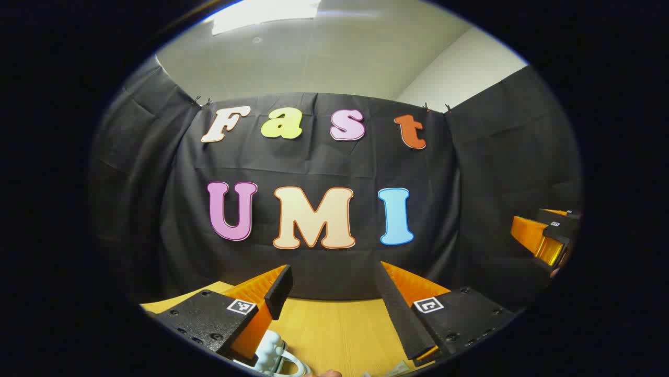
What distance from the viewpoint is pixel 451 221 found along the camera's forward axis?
668 millimetres

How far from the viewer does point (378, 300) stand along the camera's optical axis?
1.936 feet

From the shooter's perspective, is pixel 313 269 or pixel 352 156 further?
pixel 352 156

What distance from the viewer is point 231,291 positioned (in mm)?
79

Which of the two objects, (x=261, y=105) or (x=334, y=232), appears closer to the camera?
(x=334, y=232)

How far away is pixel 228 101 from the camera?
2.667 ft

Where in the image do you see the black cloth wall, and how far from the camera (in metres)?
(324, 173), 0.739 metres

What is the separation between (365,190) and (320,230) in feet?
0.880

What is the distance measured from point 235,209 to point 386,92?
244.4 cm

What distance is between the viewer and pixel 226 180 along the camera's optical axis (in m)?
0.676

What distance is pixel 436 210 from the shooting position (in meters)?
0.691

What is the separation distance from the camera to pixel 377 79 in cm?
171.4

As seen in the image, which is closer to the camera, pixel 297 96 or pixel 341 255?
pixel 341 255

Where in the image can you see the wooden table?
(339, 330)

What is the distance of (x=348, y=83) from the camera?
1863 mm

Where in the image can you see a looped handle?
[300, 364]

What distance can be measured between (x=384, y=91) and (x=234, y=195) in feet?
7.809

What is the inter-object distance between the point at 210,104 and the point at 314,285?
4.613 ft

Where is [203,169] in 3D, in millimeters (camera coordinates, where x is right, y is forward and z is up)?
(-692, 678, 129)

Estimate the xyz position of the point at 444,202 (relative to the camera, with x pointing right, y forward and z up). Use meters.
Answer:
(0.548, 0.701, -0.061)
